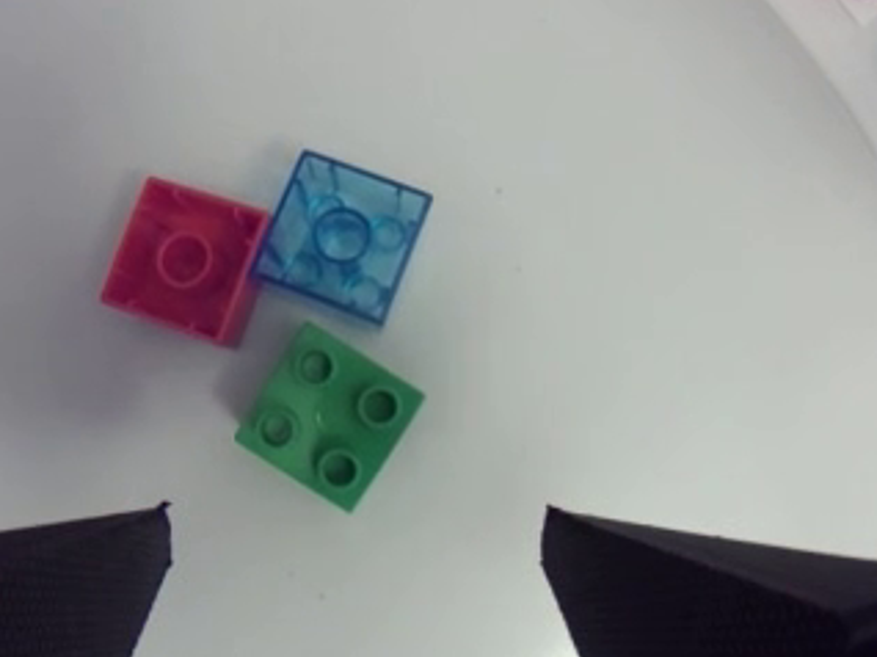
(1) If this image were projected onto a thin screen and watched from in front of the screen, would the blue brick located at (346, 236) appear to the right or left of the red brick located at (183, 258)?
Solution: right
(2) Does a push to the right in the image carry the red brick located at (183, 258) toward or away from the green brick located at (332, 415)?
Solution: toward
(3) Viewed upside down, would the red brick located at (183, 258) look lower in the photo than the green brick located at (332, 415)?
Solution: yes
